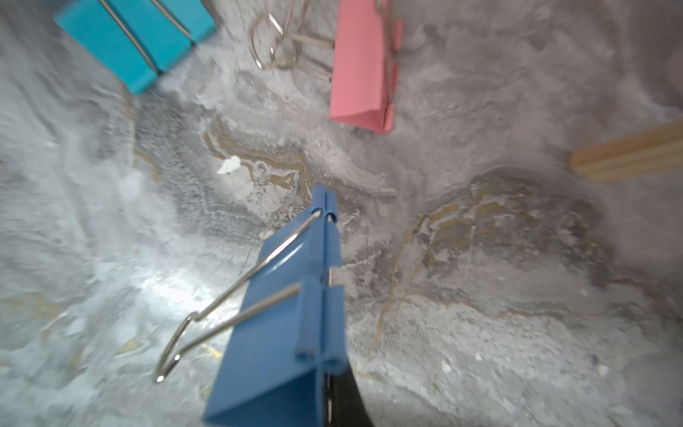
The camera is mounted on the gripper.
The camera depth at point (540, 25) is 12.8 cm.
Measured from the camera, point (431, 59) is 12.6 cm away.
The distance between the lens and point (588, 75) is 13.0 cm.
